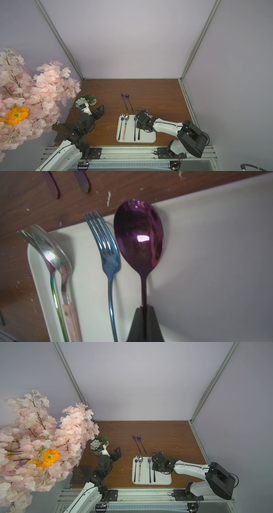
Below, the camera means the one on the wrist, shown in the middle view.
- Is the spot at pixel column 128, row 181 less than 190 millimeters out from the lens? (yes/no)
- Yes.
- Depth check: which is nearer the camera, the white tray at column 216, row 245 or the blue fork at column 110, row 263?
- The white tray.
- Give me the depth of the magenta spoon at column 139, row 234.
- About 74 millimeters.
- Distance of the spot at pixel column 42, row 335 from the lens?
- About 220 millimeters.
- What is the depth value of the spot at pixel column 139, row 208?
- About 71 millimeters.
